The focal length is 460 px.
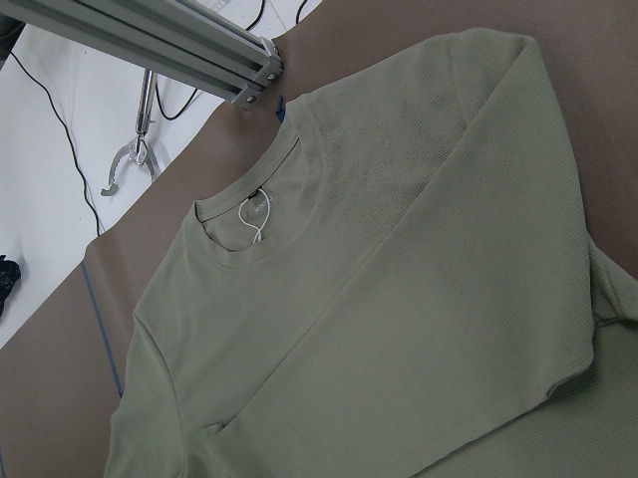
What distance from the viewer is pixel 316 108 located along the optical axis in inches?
17.14

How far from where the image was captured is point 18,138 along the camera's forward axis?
1.034 m

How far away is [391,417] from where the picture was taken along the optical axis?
380 mm

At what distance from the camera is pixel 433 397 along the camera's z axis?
14.18 inches

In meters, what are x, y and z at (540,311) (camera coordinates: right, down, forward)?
(0.151, 0.051, 0.317)

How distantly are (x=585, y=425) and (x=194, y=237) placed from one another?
1.344ft

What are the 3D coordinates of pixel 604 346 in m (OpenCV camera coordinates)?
(0.184, 0.070, 0.298)

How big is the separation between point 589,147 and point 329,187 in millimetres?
209

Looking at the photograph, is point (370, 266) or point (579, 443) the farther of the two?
point (370, 266)

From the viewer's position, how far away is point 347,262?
1.354ft

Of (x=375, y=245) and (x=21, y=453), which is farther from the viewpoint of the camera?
(x=21, y=453)

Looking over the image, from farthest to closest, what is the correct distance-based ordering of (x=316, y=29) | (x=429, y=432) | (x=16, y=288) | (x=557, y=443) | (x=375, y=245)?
(x=16, y=288) → (x=316, y=29) → (x=375, y=245) → (x=429, y=432) → (x=557, y=443)

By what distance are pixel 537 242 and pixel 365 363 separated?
0.172 m

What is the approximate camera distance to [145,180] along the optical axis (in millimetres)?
760

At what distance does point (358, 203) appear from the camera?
40.9 cm

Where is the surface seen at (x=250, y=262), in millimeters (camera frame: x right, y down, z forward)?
(-72, 26, 479)

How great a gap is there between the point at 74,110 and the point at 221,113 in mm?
549

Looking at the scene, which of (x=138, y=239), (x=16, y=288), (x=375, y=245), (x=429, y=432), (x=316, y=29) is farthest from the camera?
(x=16, y=288)

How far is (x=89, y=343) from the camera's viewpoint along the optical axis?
64.9 cm

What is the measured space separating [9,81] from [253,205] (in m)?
0.944

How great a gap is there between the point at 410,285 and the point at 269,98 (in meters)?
0.239

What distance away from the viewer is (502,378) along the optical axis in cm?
33.0

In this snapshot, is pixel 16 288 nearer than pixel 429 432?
No
